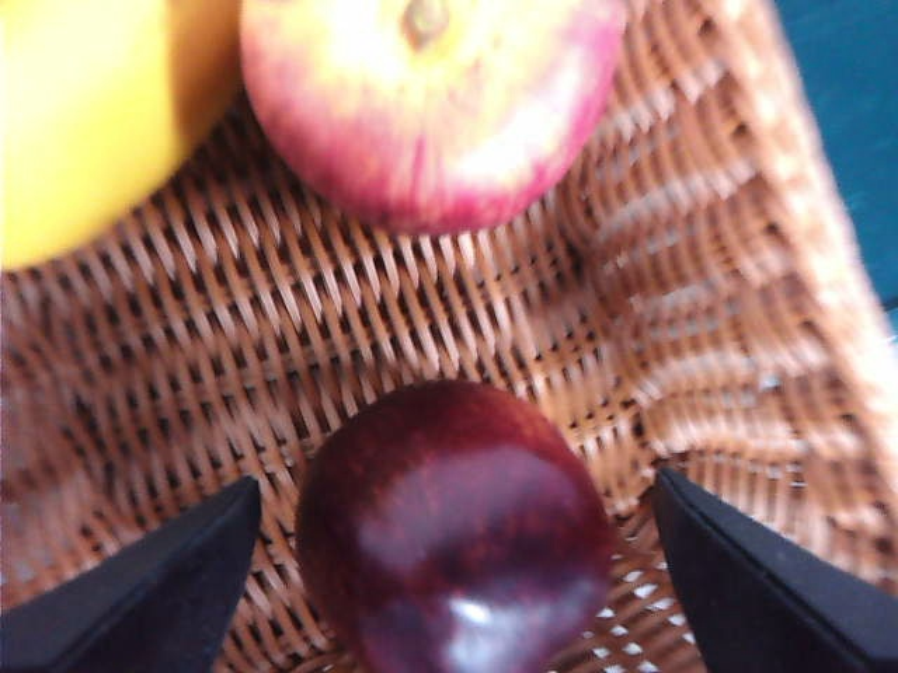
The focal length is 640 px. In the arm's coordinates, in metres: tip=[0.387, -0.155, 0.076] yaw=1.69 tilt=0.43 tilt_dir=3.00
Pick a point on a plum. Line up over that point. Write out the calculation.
Plum: pixel (456, 527)
Where the gripper would land: (464, 490)
Offset right in the image ≈ -0.003 m
Offset up in the image ≈ -0.003 m
Image right, in the arm's axes = (cos(yaw), sin(yaw)) = (cos(1.69), sin(1.69)) = (-0.119, 0.993)
Image up, in the arm's axes = (-sin(yaw), cos(yaw)) = (-0.993, -0.119)
Move = offset right · image right + offset up · image up = -0.003 · (-0.119, 0.993) + (-0.003) · (-0.993, -0.119) = (0.003, -0.003) m
New position = tip + move = (0.387, -0.155) + (0.003, -0.003) = (0.390, -0.158) m
Distance to move = √(0.003² + (-0.003)²) = 0.004 m
Lined up before moving (within 0.02 m)? 0.004 < 0.02, so yes
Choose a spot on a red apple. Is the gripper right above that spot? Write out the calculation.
Red apple: pixel (430, 105)
Where the gripper would land: (464, 490)
Offset right in the image ≈ -0.008 m
Offset up in the image ≈ 0.065 m
Image right, in the arm's axes = (cos(yaw), sin(yaw)) = (cos(1.69), sin(1.69)) = (-0.119, 0.993)
Image up, in the arm's axes = (-sin(yaw), cos(yaw)) = (-0.993, -0.119)
Move = offset right · image right + offset up · image up = -0.008 · (-0.119, 0.993) + 0.065 · (-0.993, -0.119) = (-0.064, -0.016) m
New position = tip + move = (0.387, -0.155) + (-0.064, -0.016) = (0.323, -0.171) m
Distance to move = √((-0.064)² + (-0.016)²) = 0.066 m
Lined up (within 0.02 m)? 0.066 ≥ 0.02, so no
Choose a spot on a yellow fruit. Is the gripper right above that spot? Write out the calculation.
Yellow fruit: pixel (84, 121)
Where the gripper would land: (464, 490)
Offset right in the image ≈ -0.065 m
Offset up in the image ≈ 0.066 m
Image right, in the arm's axes = (cos(yaw), sin(yaw)) = (cos(1.69), sin(1.69)) = (-0.119, 0.993)
Image up, in the arm's axes = (-sin(yaw), cos(yaw)) = (-0.993, -0.119)
Move = offset right · image right + offset up · image up = -0.065 · (-0.119, 0.993) + 0.066 · (-0.993, -0.119) = (-0.058, -0.072) m
New position = tip + move = (0.387, -0.155) + (-0.058, -0.072) = (0.329, -0.227) m
Distance to move = √((-0.058)² + (-0.072)²) = 0.092 m
Lined up (within 0.02 m)? 0.092 ≥ 0.02, so no
